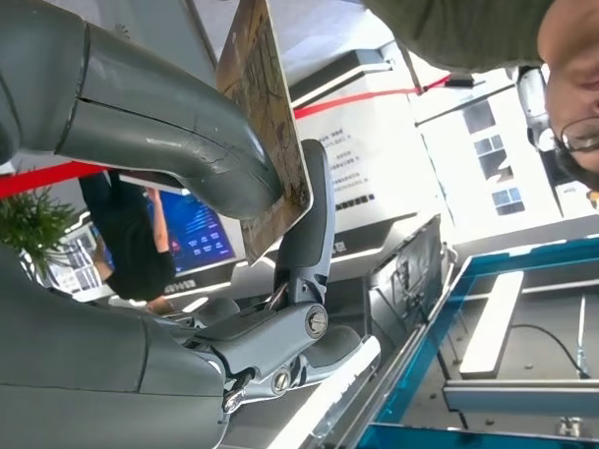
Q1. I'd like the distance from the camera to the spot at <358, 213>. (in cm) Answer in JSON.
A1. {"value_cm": 706.7}

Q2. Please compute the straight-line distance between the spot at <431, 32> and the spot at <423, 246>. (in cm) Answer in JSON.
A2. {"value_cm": 332.2}

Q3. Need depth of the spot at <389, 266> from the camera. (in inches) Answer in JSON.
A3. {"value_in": 135.3}

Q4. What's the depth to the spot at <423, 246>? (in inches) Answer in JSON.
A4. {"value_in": 154.2}

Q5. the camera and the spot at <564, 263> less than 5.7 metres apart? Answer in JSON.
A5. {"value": true}

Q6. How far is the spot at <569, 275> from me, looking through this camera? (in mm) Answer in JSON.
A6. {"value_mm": 4307}

